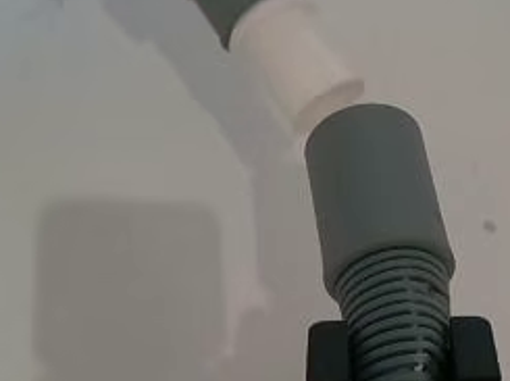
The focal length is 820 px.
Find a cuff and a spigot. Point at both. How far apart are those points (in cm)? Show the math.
Cuff: pixel (369, 190), depth ≈ 17.7 cm
Spigot: pixel (292, 55), depth ≈ 18.4 cm
Gap across the image ≈ 3.6 cm
Depth gap = 18.4 - 17.7 = 0.7 cm
Total distance = √(gap across the image² + depth gap²) = √(3.6² + 0.7²) = 3.7 cm
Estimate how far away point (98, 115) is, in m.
0.292
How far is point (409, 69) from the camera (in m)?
0.380
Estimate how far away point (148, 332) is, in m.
0.269
